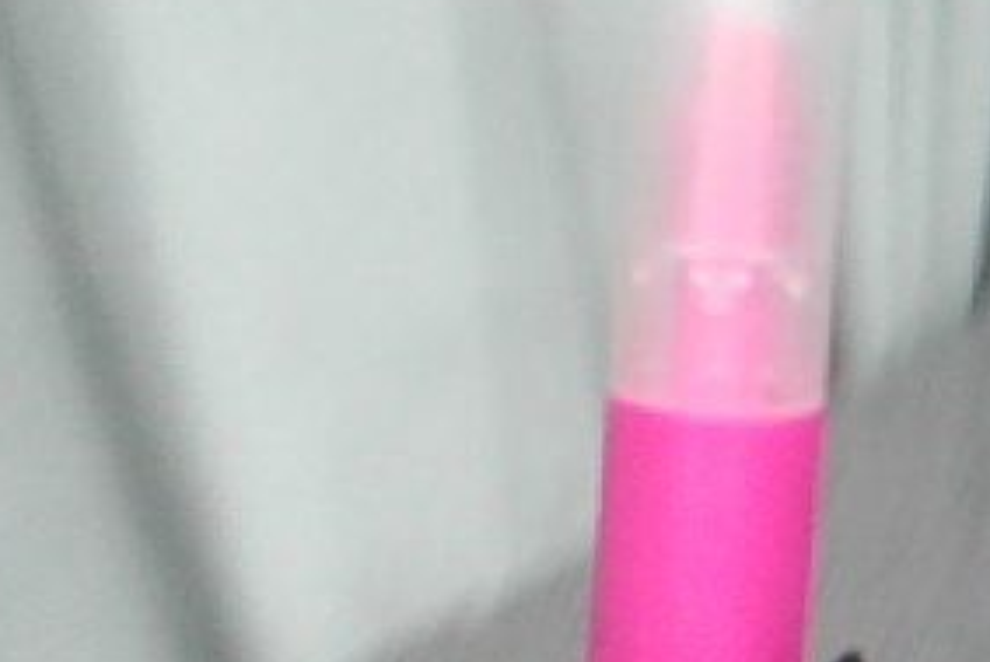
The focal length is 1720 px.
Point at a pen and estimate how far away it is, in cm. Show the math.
Pixel: (725, 292)
Opposite edges: (595, 551), (808, 568)
Span in the image = sqrt((808 - 595)**2 + (568 - 551)**2) = 214 px
Actual span ~ 1.3 cm
Depth = focal length * actual span / span in the image = 1720 * 1.3 / 214 = 10.4 cm
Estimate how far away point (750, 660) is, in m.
0.104
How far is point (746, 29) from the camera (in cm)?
11.1
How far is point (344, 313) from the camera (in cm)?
44.7
